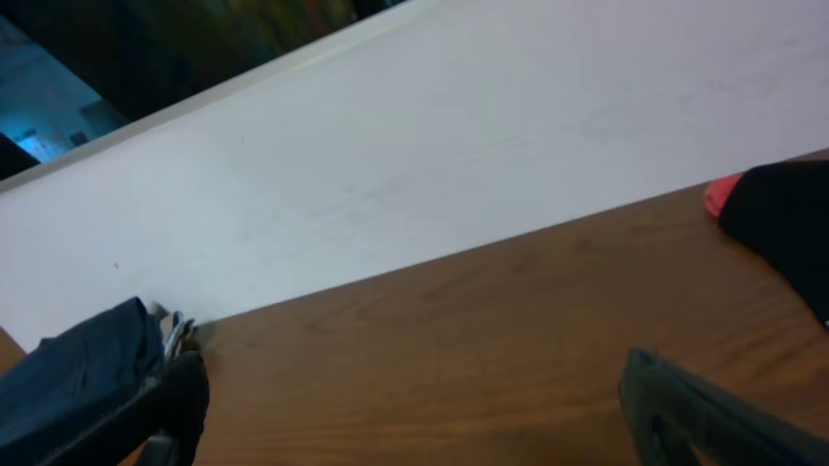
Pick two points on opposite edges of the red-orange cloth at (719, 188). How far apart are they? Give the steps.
True span ≈ 4.5 cm
Endpoints: (708, 209), (727, 176)
Apparent span = √((727 − 708)² + (209 − 176)²) = 38 px
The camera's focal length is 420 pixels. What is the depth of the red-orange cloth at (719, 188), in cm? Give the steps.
Depth = focal length × true span ÷ apparent span = 420 × 4.5 ÷ 38 = 49.7 cm
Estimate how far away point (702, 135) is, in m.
0.570
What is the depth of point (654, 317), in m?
0.426
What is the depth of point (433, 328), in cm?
54.4
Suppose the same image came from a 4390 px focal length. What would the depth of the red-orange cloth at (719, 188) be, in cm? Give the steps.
Depth = focal length × true span ÷ apparent span = 4390 × 4.5 ÷ 38 = 519.9 cm
